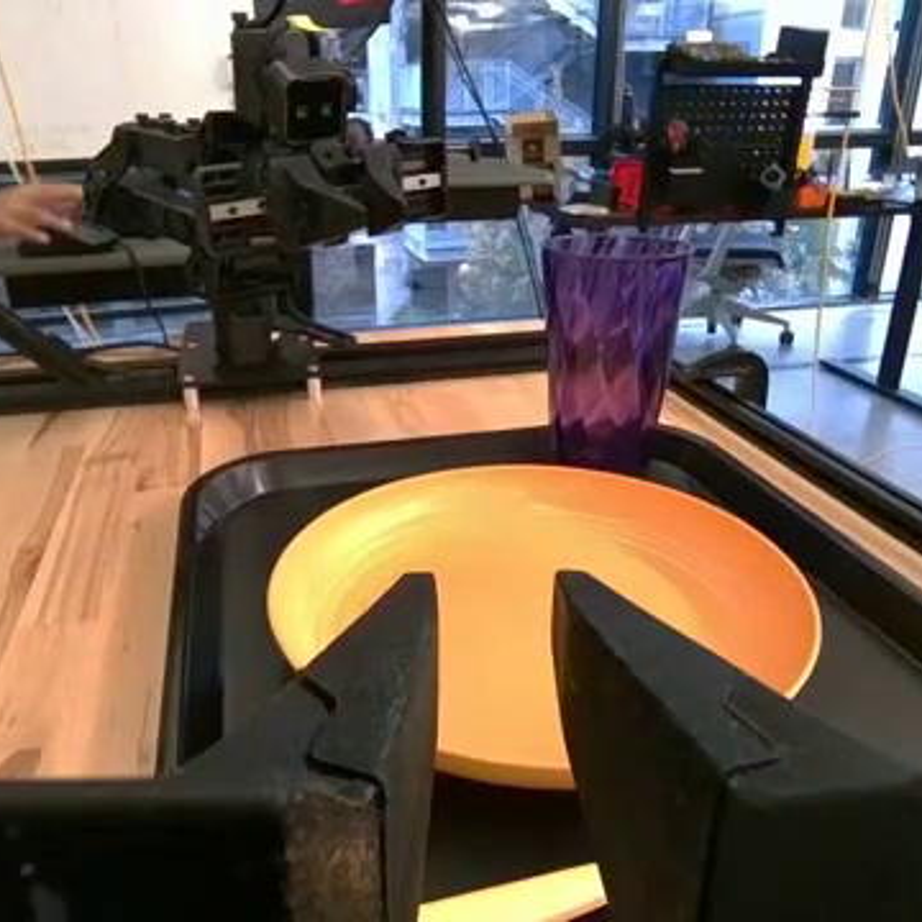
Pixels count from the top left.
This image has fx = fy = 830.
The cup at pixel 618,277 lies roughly 40 centimeters from the fingertips.
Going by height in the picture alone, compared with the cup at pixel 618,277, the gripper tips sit lower.
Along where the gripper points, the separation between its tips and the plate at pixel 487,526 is 35 centimeters.
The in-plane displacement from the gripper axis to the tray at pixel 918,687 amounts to 21 centimeters to the right and 17 centimeters down.
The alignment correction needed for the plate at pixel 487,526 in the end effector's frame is 3 centimeters to the right and 15 centimeters down.
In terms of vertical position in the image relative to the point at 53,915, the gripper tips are further up.
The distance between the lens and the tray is 37 centimeters.
